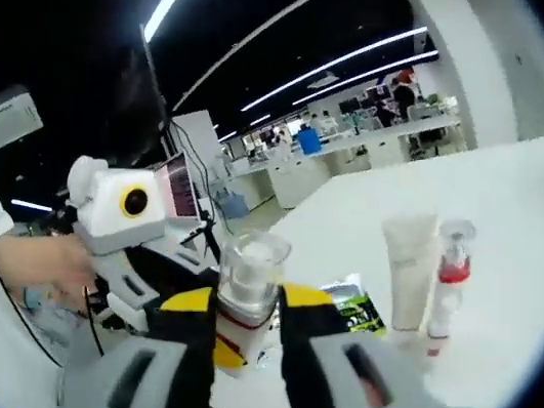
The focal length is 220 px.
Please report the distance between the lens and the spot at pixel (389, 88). ~3.61 m
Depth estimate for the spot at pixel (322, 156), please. ~2.91 m
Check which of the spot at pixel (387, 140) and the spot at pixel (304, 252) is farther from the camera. the spot at pixel (387, 140)
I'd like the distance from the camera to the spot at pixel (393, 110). ~3.45 m
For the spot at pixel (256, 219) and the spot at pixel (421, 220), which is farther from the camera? the spot at pixel (256, 219)
